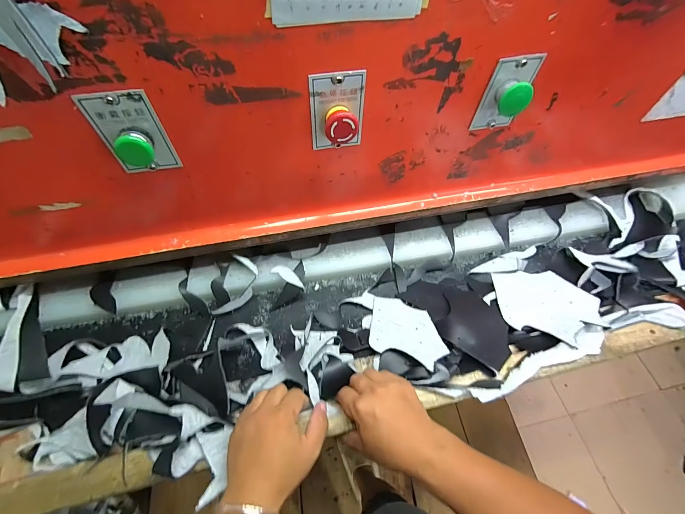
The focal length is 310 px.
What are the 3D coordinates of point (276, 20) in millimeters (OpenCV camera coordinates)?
(-56, -200, 261)

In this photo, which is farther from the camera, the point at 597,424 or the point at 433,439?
the point at 597,424

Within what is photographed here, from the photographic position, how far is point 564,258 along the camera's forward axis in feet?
1.856

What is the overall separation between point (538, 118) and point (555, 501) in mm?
450

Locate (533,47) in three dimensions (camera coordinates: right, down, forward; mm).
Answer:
(208, -227, 334)

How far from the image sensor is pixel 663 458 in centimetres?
124.8

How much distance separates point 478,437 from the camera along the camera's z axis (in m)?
1.186

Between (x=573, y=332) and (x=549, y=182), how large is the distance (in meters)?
0.264

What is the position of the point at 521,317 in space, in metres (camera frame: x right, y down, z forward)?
(0.275, 0.094, 0.472)

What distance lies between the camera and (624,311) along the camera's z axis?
477mm

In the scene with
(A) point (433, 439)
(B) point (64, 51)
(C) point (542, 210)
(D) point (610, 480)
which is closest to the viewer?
(B) point (64, 51)

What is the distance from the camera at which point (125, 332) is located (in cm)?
47.5

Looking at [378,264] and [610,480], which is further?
[610,480]

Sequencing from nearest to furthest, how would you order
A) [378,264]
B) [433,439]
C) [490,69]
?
[433,439]
[490,69]
[378,264]

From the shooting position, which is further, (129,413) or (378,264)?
(378,264)

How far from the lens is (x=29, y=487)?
32.7cm

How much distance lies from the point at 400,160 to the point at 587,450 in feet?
5.128

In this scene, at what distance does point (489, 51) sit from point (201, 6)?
0.282 metres

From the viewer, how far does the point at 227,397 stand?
15.27 inches

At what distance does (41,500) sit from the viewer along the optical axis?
1.058 feet

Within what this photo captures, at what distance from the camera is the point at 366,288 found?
0.529 metres

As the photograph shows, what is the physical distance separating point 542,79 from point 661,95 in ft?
0.768

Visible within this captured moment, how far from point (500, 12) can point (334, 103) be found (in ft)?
0.590
